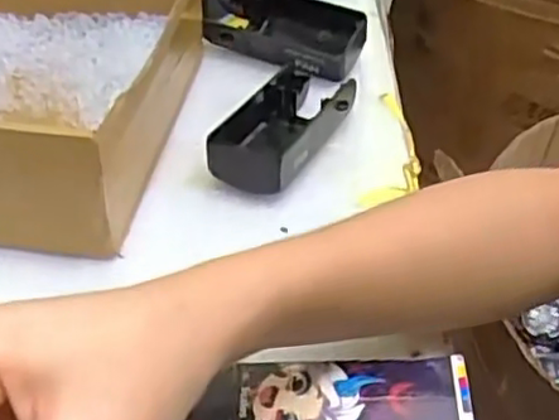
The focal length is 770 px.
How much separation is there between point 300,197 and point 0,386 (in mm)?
230

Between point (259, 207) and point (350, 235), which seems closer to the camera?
point (350, 235)

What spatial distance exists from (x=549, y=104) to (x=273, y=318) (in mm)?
972

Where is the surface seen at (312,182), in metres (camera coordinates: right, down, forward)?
(0.018, -0.015, 0.413)

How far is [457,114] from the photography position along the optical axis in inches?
46.52

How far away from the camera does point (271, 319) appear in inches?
9.60

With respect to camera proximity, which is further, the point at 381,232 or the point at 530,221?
the point at 530,221

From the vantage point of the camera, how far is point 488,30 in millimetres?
1084

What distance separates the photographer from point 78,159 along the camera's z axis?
0.332 m

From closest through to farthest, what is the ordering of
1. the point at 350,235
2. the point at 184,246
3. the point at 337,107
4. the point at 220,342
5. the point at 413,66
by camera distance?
the point at 220,342 → the point at 350,235 → the point at 184,246 → the point at 337,107 → the point at 413,66

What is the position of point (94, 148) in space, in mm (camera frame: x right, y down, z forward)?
(-79, -26, 328)

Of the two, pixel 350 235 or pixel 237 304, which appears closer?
pixel 237 304

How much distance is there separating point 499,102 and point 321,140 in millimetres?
788

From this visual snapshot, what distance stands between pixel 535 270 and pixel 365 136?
165 millimetres

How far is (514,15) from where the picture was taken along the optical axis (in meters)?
1.048

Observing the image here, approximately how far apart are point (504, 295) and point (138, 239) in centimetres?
17.7

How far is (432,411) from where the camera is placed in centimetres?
28.8

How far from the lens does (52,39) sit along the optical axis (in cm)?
50.3

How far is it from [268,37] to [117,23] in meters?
0.097

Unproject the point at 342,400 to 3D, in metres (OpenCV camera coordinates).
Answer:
(0.024, 0.073, 0.295)

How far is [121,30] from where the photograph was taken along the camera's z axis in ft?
1.605

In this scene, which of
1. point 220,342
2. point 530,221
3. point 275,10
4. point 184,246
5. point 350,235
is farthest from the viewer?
point 275,10

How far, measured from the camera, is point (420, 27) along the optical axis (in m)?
1.155
